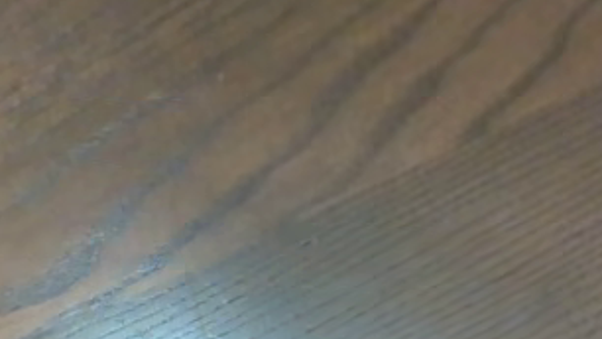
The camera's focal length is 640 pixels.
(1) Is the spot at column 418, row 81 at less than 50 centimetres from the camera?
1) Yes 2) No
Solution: 1) Yes
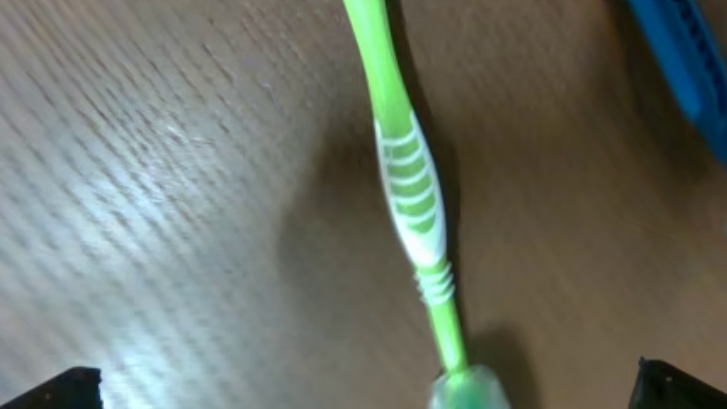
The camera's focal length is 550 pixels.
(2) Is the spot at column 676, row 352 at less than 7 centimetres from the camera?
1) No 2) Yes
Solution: 1) No
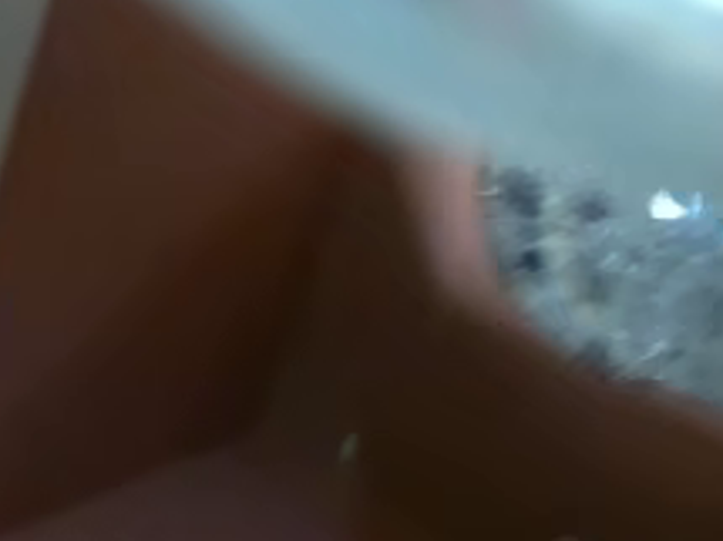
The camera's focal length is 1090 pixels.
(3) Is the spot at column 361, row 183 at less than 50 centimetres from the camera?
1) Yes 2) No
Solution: 1) Yes
